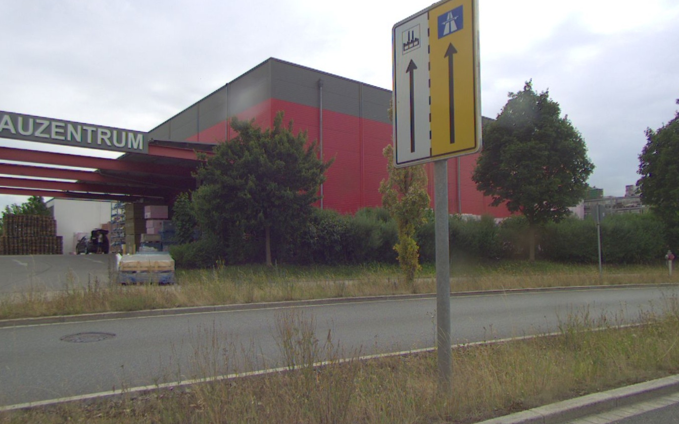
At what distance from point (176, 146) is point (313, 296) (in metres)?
17.0

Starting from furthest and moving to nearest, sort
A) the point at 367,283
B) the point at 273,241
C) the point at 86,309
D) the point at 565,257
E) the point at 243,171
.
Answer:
the point at 565,257, the point at 273,241, the point at 243,171, the point at 367,283, the point at 86,309

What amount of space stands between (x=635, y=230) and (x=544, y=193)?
26.1ft

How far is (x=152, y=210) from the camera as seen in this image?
108ft

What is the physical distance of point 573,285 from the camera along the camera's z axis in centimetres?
1558

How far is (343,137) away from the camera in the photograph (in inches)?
1288

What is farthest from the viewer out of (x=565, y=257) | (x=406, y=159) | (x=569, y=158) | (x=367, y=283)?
(x=565, y=257)

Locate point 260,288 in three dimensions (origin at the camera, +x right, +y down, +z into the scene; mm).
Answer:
(-1988, 1849, 12265)

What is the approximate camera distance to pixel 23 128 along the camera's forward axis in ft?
67.1

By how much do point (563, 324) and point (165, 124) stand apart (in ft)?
127

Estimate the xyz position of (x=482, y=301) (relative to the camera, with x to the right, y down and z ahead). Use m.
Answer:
(3.28, 2.00, 11.86)

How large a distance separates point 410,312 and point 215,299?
13.2 ft

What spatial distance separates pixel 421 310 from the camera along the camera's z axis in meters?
10.1

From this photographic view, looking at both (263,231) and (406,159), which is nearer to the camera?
(406,159)

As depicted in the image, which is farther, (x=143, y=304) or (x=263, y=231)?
(x=263, y=231)

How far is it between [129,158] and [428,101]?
87.4ft

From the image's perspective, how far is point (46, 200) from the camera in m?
58.3

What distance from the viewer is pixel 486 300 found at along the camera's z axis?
12.1m

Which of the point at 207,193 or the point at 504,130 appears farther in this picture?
the point at 504,130

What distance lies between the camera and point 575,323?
7476 mm

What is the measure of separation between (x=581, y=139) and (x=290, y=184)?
15301mm

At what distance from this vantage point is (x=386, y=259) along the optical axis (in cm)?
2315

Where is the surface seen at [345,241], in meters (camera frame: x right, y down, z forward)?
(0.25, 1.26, 22.47)
